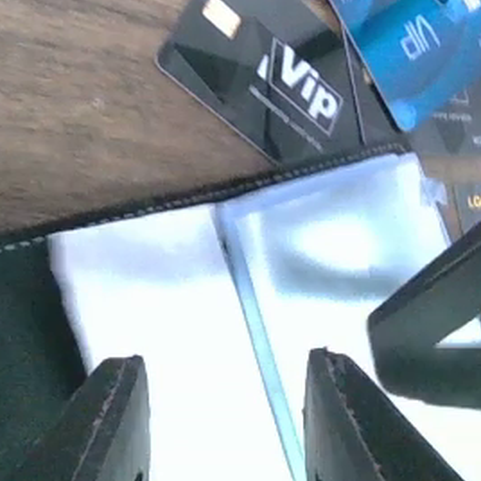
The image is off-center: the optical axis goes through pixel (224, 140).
Report x, y, z in mm for the thin dark card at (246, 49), relative to the camera, with axes x right, y down, z forward.
(6, -26, 202)

